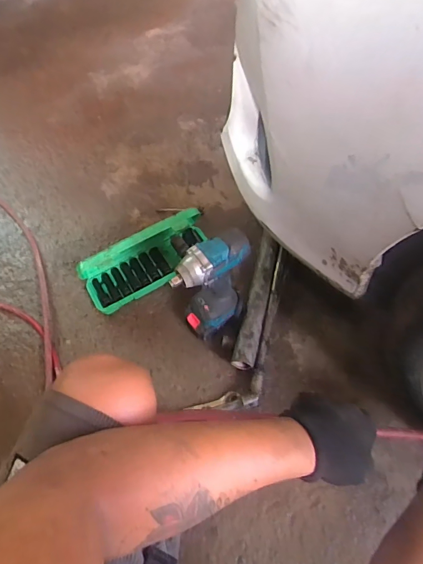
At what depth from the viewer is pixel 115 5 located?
153.8 centimetres

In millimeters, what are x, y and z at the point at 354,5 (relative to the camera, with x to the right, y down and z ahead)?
(121, -233, 335)

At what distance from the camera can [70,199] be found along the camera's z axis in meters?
1.056

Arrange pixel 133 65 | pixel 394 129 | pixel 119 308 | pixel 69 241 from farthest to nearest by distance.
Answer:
pixel 133 65 → pixel 69 241 → pixel 119 308 → pixel 394 129

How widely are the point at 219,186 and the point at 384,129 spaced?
0.701 meters

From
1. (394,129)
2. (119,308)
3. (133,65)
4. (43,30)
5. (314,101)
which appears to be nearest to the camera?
(394,129)

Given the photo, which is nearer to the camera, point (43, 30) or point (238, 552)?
point (238, 552)

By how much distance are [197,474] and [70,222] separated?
0.846m

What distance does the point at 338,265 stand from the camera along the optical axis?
0.539m

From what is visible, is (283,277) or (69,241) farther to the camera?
(69,241)

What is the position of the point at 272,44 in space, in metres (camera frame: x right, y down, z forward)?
(0.065, -0.253, 0.422)

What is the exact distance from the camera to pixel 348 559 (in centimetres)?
60.7

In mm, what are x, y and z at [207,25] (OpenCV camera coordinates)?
(-15, -928, 1437)

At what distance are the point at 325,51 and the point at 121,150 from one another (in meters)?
0.881

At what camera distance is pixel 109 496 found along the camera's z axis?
26.8 centimetres

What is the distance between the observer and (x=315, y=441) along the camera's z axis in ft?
1.153

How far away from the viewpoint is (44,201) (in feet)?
3.450

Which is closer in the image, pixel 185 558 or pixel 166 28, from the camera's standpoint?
pixel 185 558

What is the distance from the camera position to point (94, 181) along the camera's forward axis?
107.9cm

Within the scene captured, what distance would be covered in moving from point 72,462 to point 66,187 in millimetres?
935

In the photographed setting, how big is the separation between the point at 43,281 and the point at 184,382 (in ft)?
1.309

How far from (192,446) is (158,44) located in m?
1.456

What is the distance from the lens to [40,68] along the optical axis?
1.370 meters
